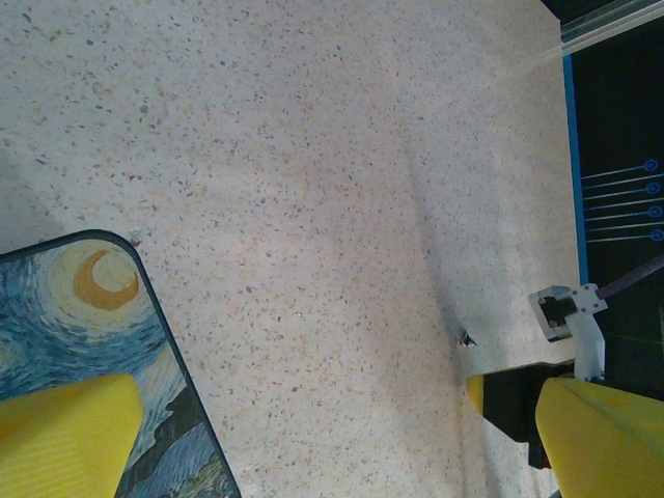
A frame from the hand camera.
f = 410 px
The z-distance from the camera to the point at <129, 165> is 21.2 cm.
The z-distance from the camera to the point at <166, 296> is 21.9 cm.
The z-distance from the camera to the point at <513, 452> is 44.5 cm.
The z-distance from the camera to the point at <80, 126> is 19.9 cm.
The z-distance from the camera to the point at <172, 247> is 22.3 cm.
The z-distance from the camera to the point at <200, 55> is 24.4 cm.
